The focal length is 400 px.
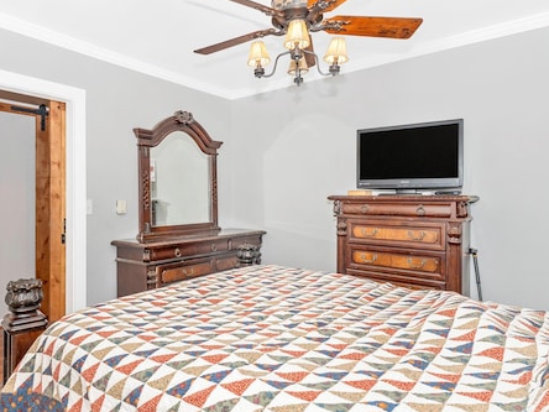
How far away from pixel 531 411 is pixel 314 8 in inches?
65.4

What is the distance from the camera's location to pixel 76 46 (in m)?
3.05

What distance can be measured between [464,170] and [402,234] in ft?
2.52

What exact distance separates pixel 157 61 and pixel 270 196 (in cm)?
178

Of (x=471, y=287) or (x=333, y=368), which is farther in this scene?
(x=471, y=287)

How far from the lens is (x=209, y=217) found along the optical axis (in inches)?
171

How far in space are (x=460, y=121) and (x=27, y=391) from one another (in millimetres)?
3275

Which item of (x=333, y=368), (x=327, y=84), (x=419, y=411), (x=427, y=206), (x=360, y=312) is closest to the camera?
(x=419, y=411)

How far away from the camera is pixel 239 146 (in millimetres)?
4687

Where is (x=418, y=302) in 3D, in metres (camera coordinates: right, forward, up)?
(0.63, 1.86, -0.43)

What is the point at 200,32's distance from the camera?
10.1 feet

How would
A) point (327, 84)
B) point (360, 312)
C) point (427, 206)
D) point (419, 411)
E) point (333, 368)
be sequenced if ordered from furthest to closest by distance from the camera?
point (327, 84) > point (427, 206) > point (360, 312) > point (333, 368) > point (419, 411)

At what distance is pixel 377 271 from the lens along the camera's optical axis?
3.21 m

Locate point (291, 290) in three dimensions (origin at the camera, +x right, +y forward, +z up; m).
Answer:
(0.08, 2.06, -0.43)

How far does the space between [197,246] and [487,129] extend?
250 cm

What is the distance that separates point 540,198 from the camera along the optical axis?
3.11 meters

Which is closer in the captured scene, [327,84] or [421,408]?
[421,408]

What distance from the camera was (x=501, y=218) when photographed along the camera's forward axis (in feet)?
10.6

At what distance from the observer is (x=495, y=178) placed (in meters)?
3.26

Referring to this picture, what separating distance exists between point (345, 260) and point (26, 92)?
272 cm

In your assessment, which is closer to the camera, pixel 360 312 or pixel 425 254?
pixel 360 312

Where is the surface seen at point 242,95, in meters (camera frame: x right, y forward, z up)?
(-0.37, 4.64, 1.25)
